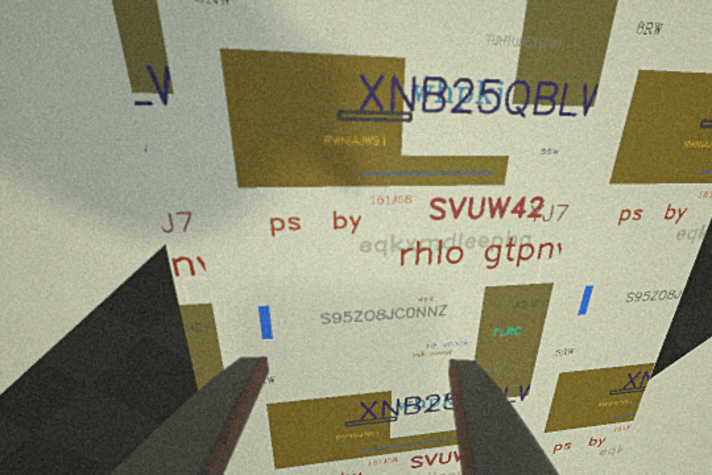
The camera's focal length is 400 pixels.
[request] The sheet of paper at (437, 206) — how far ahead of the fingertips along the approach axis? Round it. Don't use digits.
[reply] Six centimetres.
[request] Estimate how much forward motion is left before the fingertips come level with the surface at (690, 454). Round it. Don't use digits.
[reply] Nine centimetres.
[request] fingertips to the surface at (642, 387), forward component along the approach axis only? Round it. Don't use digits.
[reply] Eight centimetres.
